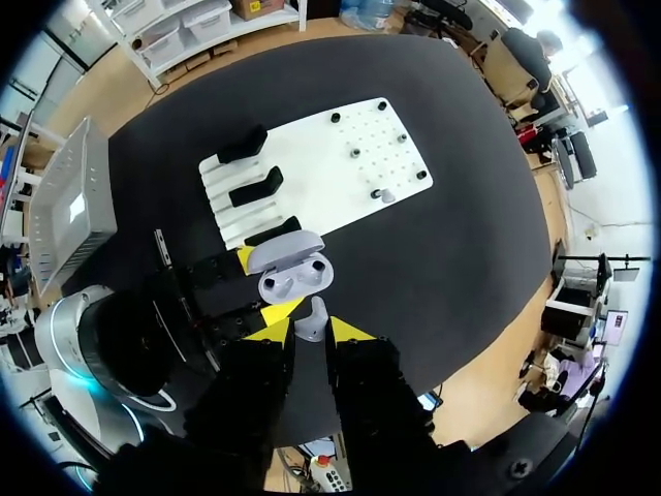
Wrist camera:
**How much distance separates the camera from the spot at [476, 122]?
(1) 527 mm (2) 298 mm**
(2) 298 mm

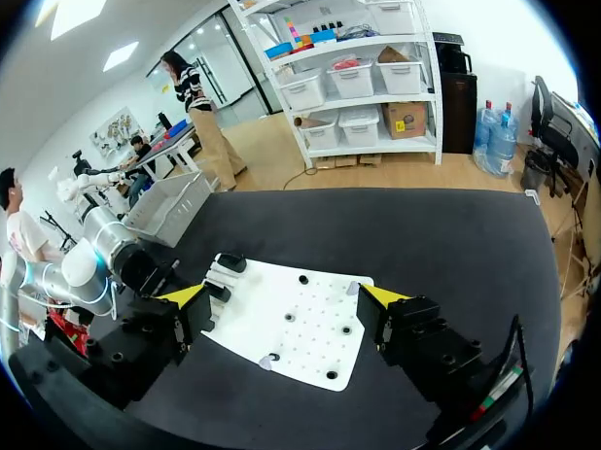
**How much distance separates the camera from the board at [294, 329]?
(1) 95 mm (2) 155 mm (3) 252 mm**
(3) 252 mm

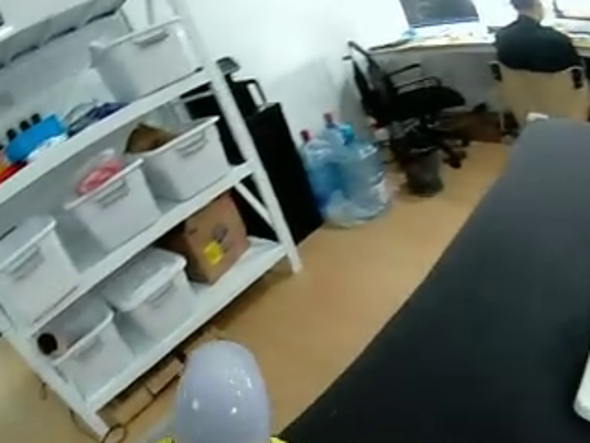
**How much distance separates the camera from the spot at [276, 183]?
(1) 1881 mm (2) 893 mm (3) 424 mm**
(1) 1881 mm

